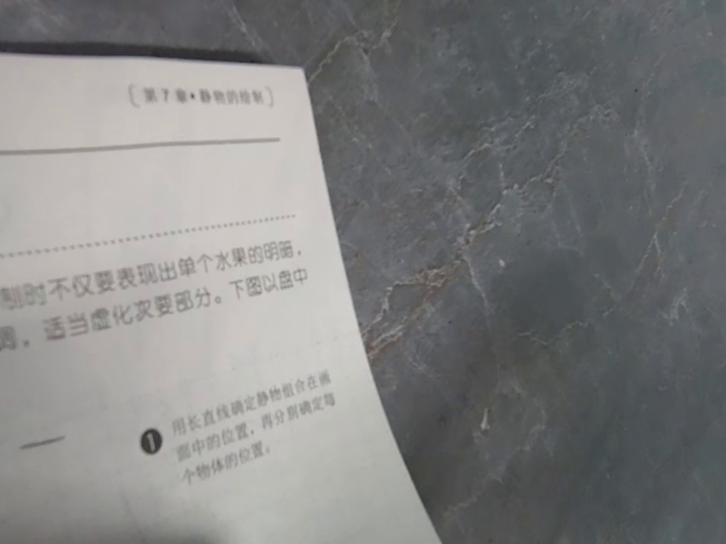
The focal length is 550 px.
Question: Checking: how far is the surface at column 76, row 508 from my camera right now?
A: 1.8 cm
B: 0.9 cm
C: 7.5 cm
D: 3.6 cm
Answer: C

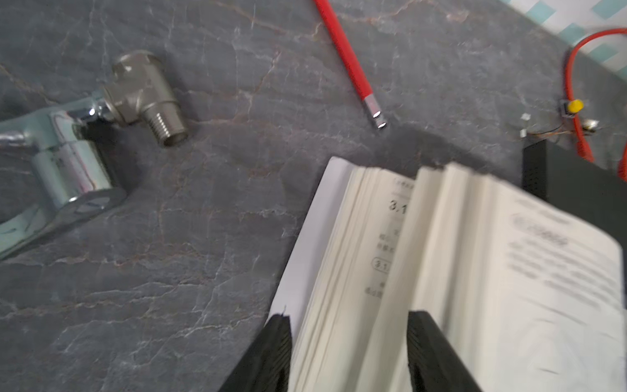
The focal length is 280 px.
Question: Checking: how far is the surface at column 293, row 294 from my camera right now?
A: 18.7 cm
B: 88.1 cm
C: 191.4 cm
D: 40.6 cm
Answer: A

